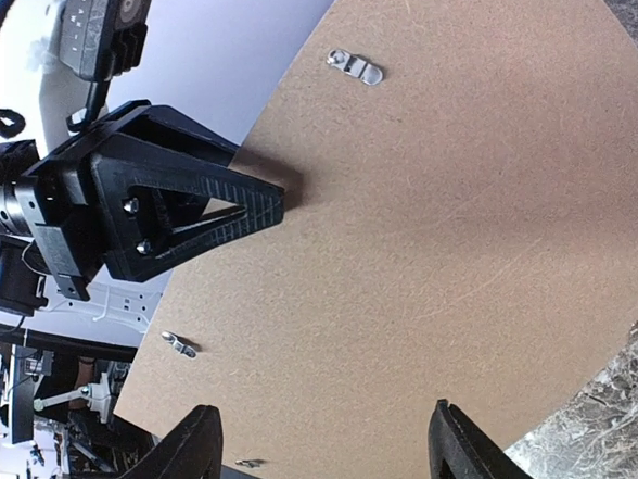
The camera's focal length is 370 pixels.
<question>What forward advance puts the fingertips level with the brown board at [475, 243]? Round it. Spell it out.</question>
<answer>Ten centimetres</answer>
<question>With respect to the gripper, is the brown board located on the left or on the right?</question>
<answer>Right</answer>
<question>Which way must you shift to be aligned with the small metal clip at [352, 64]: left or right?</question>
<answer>Right</answer>
